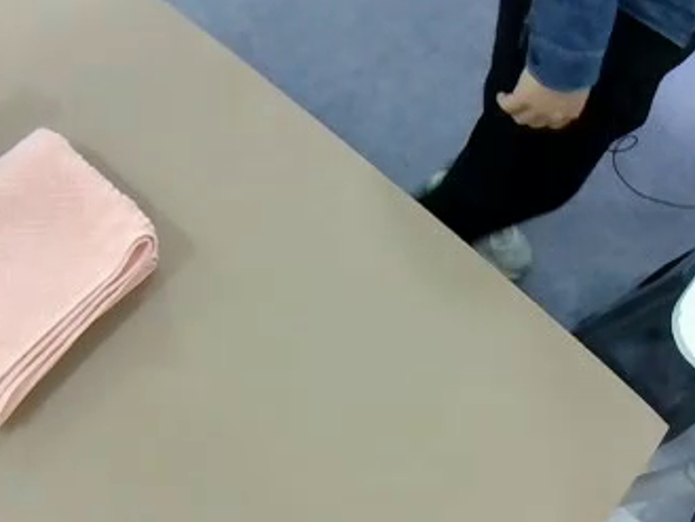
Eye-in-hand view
[request] Let me know the depth of the towel at [28, 284].
[reply] I'd estimate 26.1 in.
[request] How far from the camera would you say the surface at [100, 155] is?
[reply] Somewhere near 30.9 in.
[request] Between the towel at [28, 284] and the surface at [560, 258], how far is it?
[reply] About 57.9 in apart.
